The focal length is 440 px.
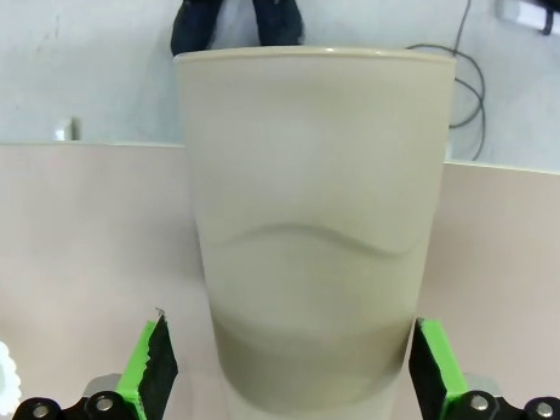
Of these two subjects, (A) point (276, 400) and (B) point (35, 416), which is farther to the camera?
(A) point (276, 400)

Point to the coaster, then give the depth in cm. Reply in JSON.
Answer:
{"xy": [3, 361], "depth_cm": 24.1}

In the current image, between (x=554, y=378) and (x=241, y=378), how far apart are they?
17.4cm

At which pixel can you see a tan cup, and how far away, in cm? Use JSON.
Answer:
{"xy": [314, 185], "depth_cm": 10.4}

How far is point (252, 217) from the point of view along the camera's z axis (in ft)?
0.37

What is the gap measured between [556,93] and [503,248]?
1.02 m

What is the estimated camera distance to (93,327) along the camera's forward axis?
22.1 centimetres

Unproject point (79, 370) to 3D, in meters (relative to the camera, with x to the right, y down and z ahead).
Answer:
(-0.120, 0.096, 0.231)

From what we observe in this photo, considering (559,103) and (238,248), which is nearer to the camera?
(238,248)

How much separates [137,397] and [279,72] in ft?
0.28

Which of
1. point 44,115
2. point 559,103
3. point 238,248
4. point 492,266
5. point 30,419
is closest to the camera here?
point 30,419

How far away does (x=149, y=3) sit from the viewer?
40.72 inches

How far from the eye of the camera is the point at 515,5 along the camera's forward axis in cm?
89.3

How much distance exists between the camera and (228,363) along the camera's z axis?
0.14 meters

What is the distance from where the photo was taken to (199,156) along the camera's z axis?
117 mm

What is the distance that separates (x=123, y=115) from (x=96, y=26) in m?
0.27

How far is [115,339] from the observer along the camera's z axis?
0.722 ft

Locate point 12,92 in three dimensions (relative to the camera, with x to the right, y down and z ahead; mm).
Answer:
(-827, -362, 1149)

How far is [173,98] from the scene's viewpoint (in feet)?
3.55
